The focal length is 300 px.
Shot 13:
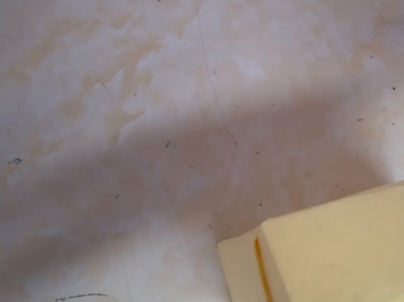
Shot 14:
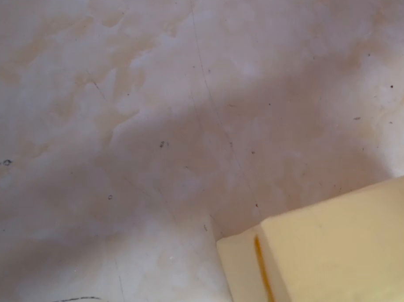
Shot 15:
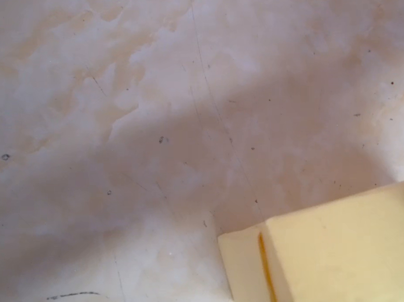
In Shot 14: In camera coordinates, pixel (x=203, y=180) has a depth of 202 mm.
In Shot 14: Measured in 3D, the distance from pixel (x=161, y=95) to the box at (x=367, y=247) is 160 mm.
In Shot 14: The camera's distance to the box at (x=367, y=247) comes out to 85 mm.
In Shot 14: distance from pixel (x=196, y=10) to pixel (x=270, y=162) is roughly 112 mm
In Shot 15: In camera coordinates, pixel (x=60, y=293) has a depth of 183 mm.
